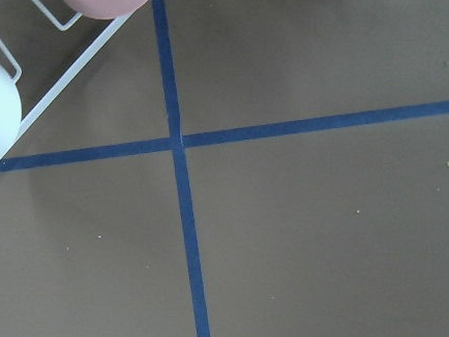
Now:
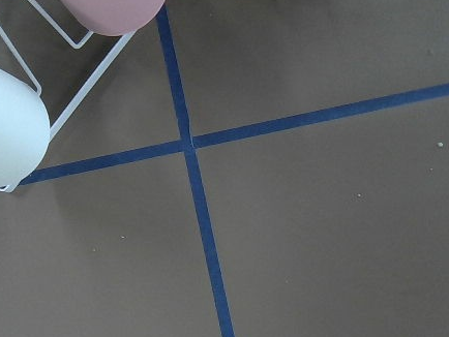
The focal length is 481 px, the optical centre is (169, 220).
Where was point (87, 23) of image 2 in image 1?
[75, 4]
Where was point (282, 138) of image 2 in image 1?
[279, 144]
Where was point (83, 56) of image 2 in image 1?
[69, 39]
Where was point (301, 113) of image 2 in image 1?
[301, 118]
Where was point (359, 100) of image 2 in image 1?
[365, 110]
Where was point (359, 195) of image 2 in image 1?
[357, 212]
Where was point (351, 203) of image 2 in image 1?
[347, 219]
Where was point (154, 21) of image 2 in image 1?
[150, 7]
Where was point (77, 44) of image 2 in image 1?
[63, 26]
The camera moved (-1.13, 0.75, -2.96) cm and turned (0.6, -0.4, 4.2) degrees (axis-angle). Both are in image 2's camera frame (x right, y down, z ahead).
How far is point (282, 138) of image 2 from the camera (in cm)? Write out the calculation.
Same point in image 1: (279, 144)
Lens distortion: small
With the camera's turn undone = (279, 144) rotated by (-0.6, 0.4, -4.2) degrees = (277, 141)
Disparity in x = 277 - 282 = -5 px, too small to triangulate
Depth: about 39.1 cm
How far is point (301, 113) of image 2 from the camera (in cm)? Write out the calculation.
Same point in image 1: (301, 118)
Lens distortion: small
With the camera's turn undone = (301, 118) rotated by (-0.6, 0.4, -4.2) degrees = (297, 114)
Disparity in x = 297 - 301 = -4 px, too small to triangulate
Depth: about 39.1 cm
